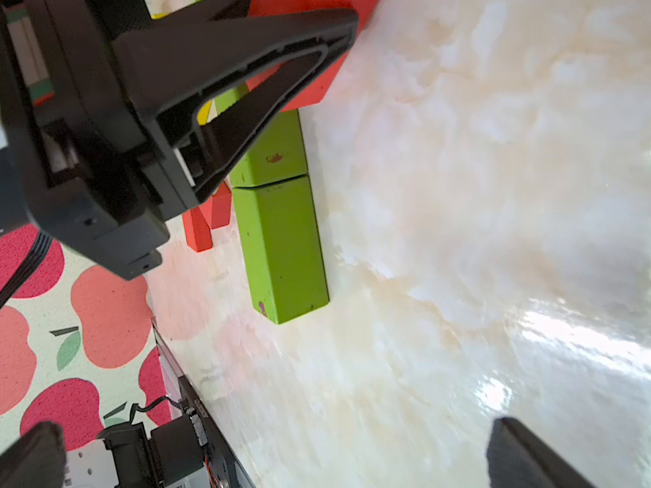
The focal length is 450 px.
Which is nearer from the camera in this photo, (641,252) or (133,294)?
(641,252)

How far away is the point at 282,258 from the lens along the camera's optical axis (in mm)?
206

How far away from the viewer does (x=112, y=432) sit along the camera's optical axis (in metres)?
0.52

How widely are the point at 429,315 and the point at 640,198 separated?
0.256 ft

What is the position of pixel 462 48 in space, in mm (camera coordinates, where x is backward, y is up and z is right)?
(-126, 52, 38)

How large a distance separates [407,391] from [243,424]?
266 millimetres

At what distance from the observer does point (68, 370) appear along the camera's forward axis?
0.76 metres

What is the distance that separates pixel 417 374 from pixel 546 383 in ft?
0.18

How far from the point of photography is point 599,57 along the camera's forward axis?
101 millimetres

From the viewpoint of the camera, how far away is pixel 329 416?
258mm

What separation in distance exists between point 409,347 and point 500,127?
89 mm

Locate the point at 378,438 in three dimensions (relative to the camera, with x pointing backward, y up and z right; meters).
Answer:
(-0.220, -0.082, 0.023)

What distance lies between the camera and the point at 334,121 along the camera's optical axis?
18.2 cm

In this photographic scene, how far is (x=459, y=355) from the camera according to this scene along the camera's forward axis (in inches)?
6.35

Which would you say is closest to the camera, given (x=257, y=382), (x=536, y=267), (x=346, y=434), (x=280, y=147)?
(x=536, y=267)

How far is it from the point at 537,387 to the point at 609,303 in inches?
1.37

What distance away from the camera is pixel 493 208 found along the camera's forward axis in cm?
13.4

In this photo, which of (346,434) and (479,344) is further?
(346,434)

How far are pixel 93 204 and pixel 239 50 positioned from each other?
53 millimetres

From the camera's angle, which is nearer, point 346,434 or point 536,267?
point 536,267

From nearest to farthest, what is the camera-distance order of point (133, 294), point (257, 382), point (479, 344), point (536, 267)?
point (536, 267)
point (479, 344)
point (257, 382)
point (133, 294)

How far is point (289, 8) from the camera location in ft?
0.44

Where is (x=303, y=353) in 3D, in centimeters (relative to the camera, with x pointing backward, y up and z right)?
(-26.7, -5.8, -1.5)
